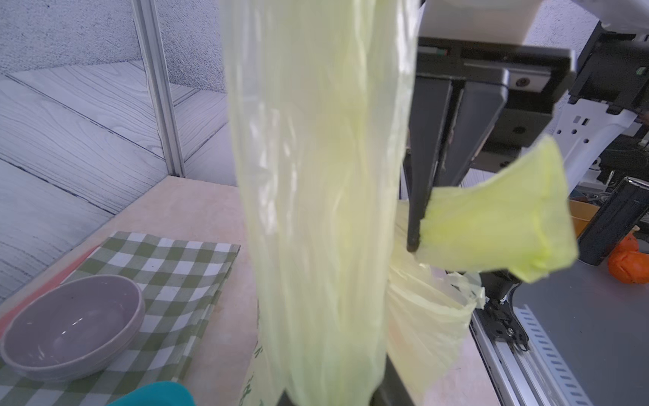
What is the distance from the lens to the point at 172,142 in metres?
0.665

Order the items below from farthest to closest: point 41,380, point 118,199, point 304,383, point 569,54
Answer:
point 118,199 > point 41,380 > point 569,54 > point 304,383

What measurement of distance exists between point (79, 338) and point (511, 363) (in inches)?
23.22

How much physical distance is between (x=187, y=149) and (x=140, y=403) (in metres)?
0.613

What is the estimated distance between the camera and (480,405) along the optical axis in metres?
0.326

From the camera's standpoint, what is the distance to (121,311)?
32.9 cm

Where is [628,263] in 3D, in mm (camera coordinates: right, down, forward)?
(704, 130, 547)

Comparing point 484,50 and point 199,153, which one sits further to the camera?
point 199,153

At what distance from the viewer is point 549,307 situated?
475 mm

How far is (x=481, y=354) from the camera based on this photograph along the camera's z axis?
1.292 feet

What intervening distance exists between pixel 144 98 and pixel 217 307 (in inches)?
19.60

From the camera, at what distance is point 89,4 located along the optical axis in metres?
0.475

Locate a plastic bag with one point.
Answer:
(319, 165)

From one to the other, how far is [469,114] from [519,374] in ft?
1.433

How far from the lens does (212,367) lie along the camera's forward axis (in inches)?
12.69

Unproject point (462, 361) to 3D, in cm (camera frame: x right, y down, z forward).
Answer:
(21.2, 22.7, 37.2)

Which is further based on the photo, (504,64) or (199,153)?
(199,153)

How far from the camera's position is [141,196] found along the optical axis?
60.3cm
